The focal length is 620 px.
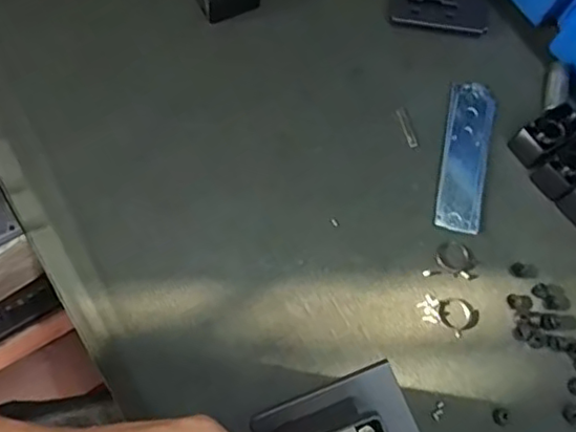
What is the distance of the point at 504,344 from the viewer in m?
0.489

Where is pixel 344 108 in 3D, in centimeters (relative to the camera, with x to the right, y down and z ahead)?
(4.8, -9.3, 54.2)

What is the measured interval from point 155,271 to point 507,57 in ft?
1.220

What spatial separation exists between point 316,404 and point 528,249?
258mm

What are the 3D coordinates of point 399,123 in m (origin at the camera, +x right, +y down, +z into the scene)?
(0.096, -0.081, 0.548)

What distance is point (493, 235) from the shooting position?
52.0 cm

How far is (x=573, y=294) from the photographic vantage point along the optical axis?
0.512 m

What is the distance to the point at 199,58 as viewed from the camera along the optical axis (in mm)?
551

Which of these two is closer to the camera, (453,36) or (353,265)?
(353,265)

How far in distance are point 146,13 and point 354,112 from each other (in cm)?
21.6

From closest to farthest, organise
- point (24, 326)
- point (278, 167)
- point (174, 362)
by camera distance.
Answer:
point (174, 362)
point (278, 167)
point (24, 326)

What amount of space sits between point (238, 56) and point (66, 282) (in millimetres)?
244

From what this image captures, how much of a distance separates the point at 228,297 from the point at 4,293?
0.234 m

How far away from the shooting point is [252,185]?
1.682ft

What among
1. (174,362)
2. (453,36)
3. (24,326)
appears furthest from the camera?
(24,326)

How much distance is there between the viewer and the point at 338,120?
0.539 meters

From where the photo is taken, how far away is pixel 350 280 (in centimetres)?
49.3

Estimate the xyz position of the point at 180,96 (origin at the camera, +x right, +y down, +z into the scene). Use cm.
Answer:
(-9.3, -10.3, 53.2)

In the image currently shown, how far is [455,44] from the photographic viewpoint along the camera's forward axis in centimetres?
57.9

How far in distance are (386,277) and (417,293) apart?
1.02 inches

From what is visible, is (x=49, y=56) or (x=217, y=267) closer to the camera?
(x=217, y=267)

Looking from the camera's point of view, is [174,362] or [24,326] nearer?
[174,362]

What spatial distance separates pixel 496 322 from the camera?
494mm
